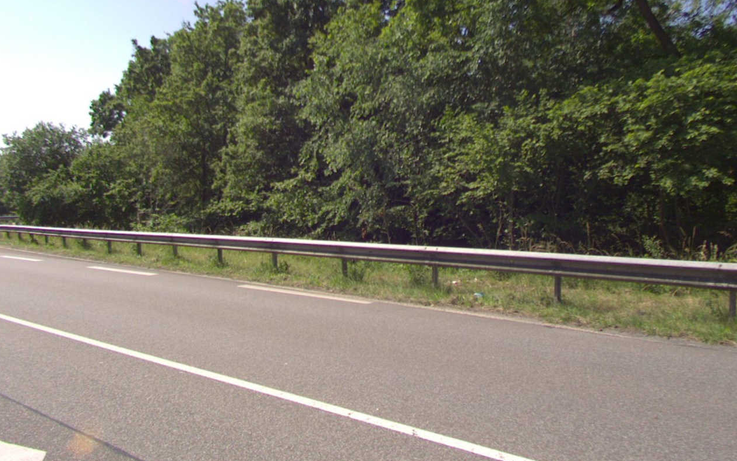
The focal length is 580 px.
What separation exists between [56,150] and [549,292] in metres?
48.8

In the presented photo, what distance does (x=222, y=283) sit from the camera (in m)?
11.0

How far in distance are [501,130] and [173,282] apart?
7493 mm

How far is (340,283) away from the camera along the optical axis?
399 inches

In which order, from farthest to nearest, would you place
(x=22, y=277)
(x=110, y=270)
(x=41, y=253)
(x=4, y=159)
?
(x=4, y=159), (x=41, y=253), (x=110, y=270), (x=22, y=277)

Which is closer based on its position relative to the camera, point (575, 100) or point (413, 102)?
point (575, 100)

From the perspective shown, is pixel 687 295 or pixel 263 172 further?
pixel 263 172

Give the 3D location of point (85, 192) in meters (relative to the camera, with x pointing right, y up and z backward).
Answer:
(-22.18, 2.87, -44.65)

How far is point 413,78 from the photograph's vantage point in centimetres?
1584

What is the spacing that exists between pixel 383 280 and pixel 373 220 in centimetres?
777

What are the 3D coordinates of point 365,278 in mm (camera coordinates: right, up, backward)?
(-77, -838, -10537)

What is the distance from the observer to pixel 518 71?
14.6m

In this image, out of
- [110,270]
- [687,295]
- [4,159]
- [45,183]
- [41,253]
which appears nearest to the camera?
[687,295]

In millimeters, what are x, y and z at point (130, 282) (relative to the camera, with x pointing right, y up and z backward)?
(-4750, -1013, -11495)

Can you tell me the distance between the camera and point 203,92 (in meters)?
31.5

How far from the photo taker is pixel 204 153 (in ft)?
123

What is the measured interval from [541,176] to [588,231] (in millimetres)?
1584

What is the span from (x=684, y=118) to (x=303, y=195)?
12.1 m

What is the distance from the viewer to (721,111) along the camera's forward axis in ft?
32.9

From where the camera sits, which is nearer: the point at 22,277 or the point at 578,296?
the point at 578,296

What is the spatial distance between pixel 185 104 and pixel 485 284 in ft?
81.8

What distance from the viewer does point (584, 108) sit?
36.6 ft

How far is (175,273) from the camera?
1282 centimetres
